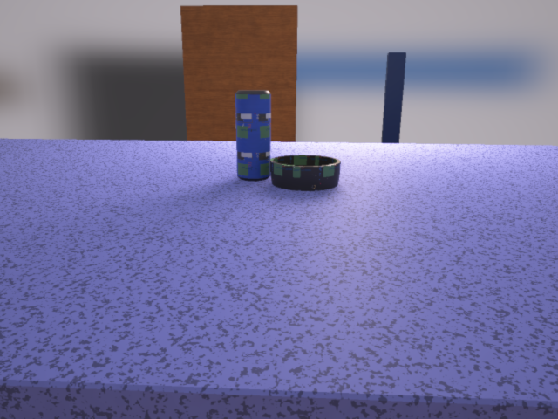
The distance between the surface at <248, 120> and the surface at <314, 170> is 128 mm.
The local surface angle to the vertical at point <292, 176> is 3°.
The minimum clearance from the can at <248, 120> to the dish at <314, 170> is 8 mm.
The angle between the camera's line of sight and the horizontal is 16°.
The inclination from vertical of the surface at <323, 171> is 1°.
